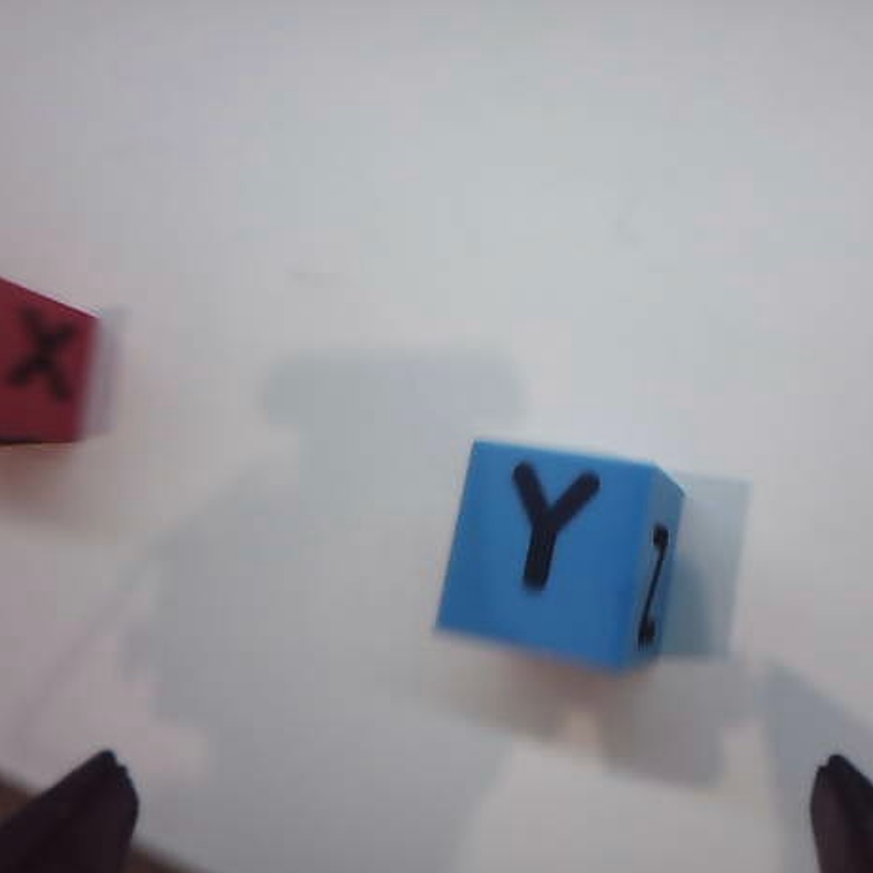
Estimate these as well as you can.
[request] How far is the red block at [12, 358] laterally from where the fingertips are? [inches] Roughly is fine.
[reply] 7 in left.
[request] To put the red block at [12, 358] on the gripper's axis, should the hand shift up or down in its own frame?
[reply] Down.
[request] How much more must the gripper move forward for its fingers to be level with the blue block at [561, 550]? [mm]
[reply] 109 mm.
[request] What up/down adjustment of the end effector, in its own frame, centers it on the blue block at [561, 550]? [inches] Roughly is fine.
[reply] 2 in down.
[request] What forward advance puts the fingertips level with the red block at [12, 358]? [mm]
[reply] 214 mm.
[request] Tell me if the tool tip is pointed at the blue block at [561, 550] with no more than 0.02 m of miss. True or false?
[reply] False.
